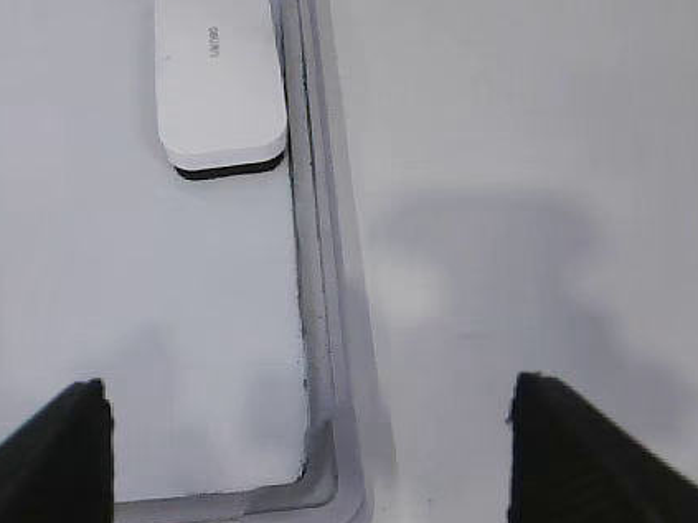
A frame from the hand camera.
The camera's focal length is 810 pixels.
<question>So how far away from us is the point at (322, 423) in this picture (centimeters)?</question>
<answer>Around 32.1 centimeters.</answer>
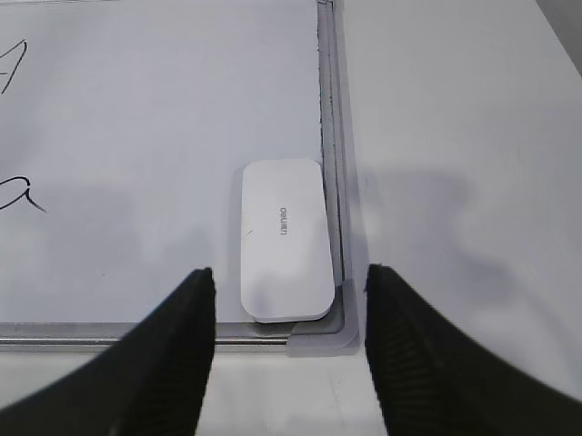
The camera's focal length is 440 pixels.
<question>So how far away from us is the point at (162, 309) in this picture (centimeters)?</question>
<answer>Around 9.4 centimeters.</answer>
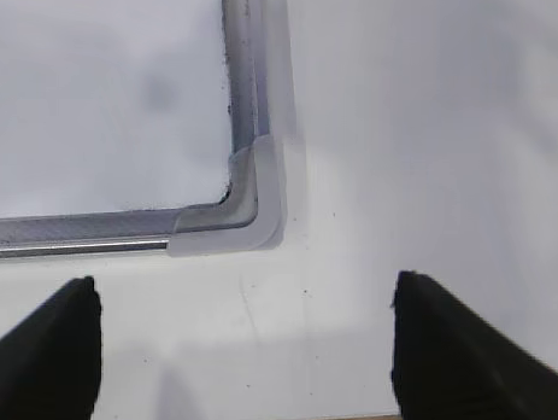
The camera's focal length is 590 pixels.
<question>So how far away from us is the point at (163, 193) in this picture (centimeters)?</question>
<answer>Around 25.4 centimeters.</answer>
